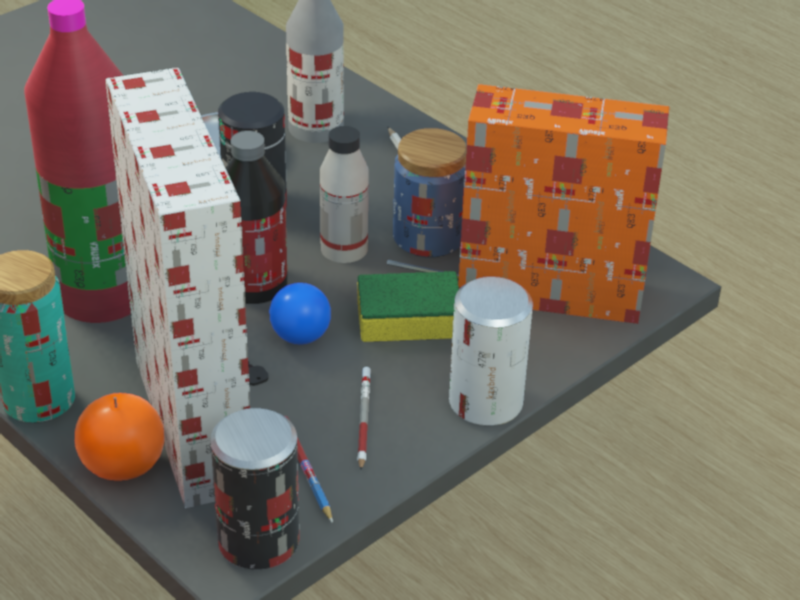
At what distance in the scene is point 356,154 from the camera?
151.4 cm

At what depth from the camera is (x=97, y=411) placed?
130.7cm

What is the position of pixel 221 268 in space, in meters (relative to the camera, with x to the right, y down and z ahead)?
(-0.132, -0.023, 1.172)

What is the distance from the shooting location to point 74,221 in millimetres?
1422

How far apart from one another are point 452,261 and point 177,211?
50.2 centimetres

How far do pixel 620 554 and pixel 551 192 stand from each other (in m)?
0.998

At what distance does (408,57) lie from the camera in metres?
3.376

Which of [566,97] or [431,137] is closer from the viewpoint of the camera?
[566,97]

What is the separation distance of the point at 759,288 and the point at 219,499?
1.751m

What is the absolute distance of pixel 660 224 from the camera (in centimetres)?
293.0

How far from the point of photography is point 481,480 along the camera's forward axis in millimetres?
2409

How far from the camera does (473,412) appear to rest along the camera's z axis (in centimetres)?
138.8

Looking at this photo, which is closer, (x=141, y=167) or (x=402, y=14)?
(x=141, y=167)

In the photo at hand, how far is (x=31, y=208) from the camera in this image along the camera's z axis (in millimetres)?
1636

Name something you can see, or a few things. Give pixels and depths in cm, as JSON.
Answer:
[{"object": "can", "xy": [256, 488], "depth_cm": 120.1}, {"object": "jar", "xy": [429, 192], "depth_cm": 152.9}]

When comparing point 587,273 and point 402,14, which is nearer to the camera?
point 587,273

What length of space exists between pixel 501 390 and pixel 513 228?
0.177 metres

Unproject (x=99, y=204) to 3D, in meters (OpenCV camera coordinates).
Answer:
(-0.268, -0.085, 1.414)
